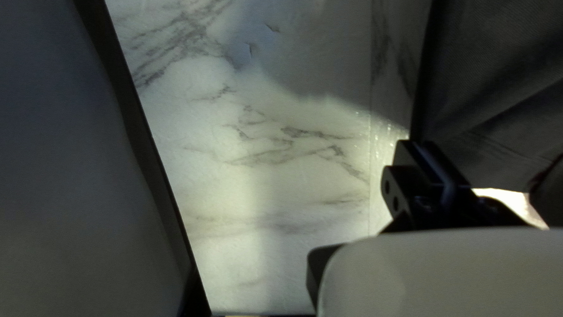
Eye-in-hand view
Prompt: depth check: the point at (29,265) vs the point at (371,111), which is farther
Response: the point at (371,111)

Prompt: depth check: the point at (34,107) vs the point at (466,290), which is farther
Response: the point at (34,107)

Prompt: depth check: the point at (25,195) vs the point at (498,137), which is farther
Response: the point at (498,137)

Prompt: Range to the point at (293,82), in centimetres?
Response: The camera is 21 cm from the point at (293,82).

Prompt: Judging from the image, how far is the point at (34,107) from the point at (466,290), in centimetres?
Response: roughly 21 cm

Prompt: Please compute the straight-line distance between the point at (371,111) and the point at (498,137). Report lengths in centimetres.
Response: ~8 cm

